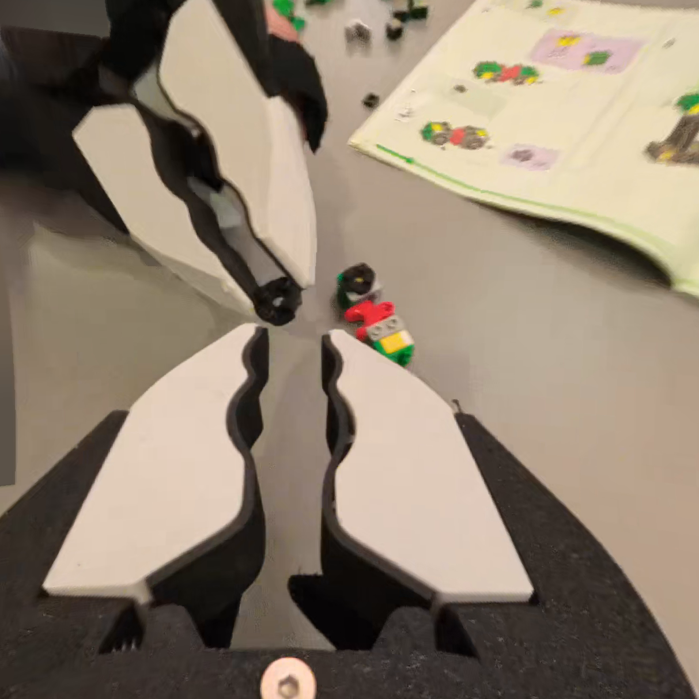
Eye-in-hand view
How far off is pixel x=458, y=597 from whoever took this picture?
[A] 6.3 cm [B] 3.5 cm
[A] 6.3 cm
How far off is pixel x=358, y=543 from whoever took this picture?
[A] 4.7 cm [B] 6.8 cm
[B] 6.8 cm
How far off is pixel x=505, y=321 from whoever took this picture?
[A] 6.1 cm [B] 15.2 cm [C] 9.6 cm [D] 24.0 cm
[D] 24.0 cm
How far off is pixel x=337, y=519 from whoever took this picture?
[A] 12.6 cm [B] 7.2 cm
[B] 7.2 cm
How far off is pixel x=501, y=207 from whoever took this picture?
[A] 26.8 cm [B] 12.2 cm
[A] 26.8 cm
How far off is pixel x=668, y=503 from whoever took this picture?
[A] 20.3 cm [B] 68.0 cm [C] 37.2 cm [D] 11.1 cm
[A] 20.3 cm
